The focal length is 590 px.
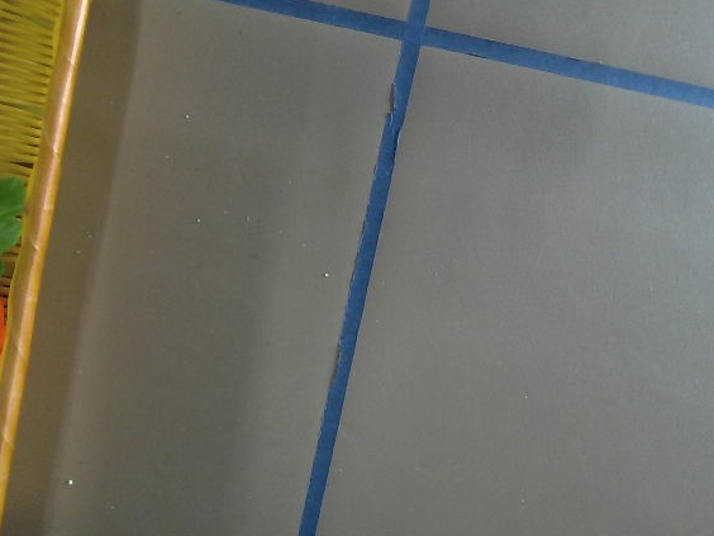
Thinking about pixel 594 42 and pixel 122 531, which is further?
pixel 122 531

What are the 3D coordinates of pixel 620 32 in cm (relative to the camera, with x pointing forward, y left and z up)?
(31.6, -14.5, 13.0)

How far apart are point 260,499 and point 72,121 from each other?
239 millimetres

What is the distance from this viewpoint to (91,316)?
33.3cm

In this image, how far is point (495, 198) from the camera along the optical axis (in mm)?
328

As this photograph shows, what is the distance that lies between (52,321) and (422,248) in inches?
8.36

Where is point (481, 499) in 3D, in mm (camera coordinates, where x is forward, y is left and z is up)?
(351, -74, -138)

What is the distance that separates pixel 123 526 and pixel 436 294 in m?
0.229

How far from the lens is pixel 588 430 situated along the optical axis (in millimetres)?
346

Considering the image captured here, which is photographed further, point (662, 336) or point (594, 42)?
point (662, 336)

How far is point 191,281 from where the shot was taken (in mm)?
332

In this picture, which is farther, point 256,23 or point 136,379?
point 136,379

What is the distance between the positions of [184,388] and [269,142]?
14.8cm

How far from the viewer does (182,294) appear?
33.3cm

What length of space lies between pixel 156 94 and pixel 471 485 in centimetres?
28.7

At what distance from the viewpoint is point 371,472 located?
348 millimetres

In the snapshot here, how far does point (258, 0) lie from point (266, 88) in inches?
1.81

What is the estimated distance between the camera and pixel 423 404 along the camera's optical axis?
0.343 m

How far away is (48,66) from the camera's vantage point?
12.22 inches

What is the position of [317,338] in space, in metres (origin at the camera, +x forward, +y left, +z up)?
(0.338, 0.023, -0.041)

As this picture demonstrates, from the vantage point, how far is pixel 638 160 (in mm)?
325
